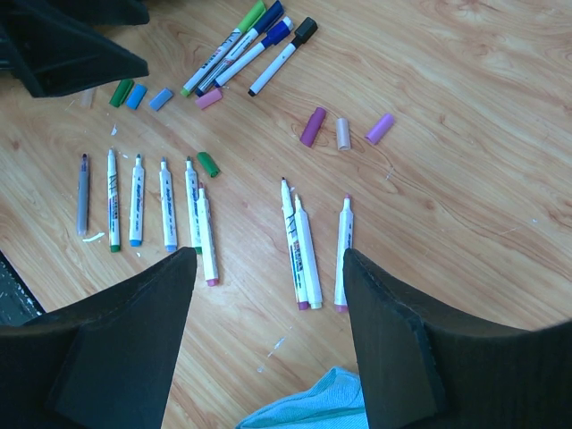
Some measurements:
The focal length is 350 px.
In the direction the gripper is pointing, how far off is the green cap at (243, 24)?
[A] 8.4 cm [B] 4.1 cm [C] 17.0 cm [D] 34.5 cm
D
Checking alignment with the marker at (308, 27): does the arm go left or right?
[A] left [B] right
B
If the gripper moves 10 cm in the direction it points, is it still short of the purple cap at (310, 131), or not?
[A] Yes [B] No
A
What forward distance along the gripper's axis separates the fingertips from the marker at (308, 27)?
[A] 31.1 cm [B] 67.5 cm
A
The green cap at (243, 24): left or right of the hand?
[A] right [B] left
B
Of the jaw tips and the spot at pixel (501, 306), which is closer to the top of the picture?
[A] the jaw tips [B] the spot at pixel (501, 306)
A
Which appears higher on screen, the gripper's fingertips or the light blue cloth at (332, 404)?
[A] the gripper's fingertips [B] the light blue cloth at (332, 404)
A
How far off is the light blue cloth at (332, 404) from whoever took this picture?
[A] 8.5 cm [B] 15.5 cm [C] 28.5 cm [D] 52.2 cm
C
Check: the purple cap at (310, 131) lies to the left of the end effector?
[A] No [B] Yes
A
